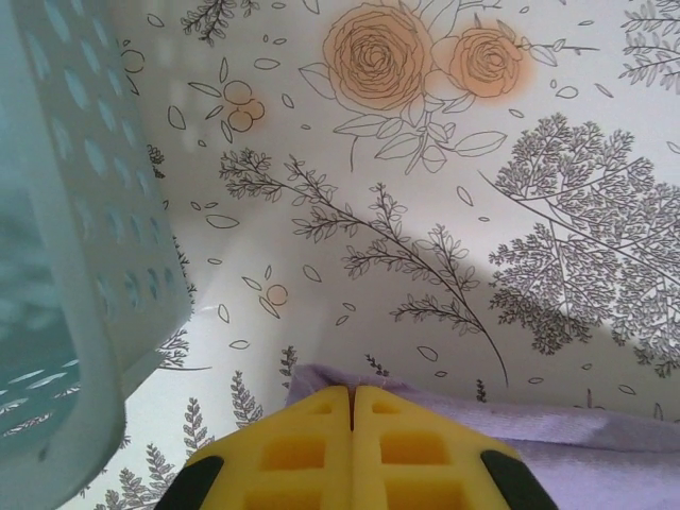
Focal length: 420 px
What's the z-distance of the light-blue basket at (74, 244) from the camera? around 60 mm
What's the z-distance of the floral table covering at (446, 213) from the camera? around 152 mm
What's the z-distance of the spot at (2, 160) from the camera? around 135 mm
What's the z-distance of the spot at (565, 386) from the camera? around 157 mm
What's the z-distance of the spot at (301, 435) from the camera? around 71 mm
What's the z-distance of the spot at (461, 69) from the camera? around 152 mm
